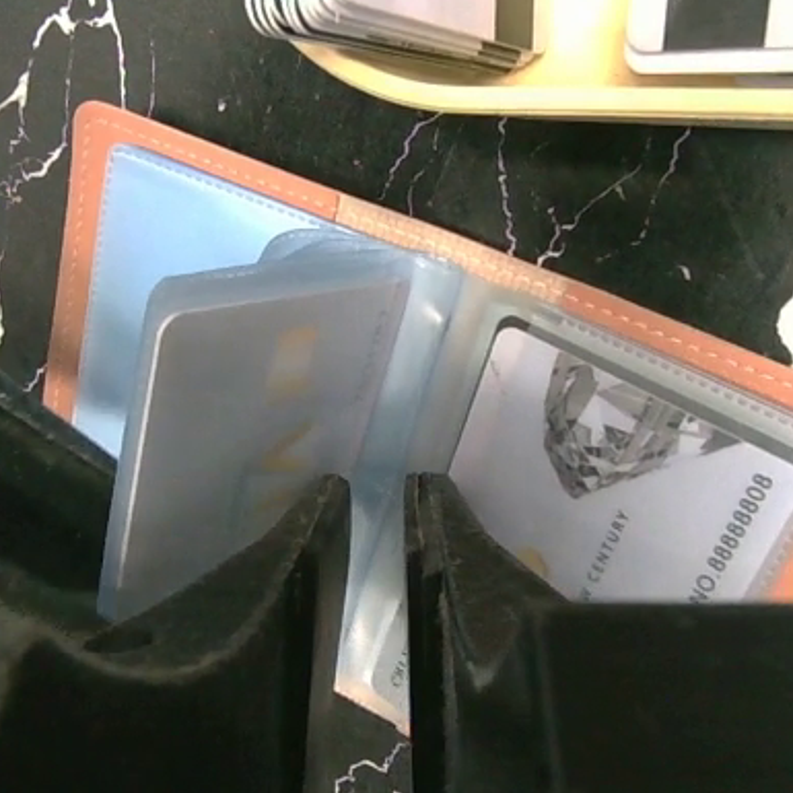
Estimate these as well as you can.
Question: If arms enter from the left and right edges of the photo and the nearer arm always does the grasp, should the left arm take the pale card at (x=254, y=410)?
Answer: yes

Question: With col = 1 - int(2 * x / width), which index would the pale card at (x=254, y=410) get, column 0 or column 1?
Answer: column 1

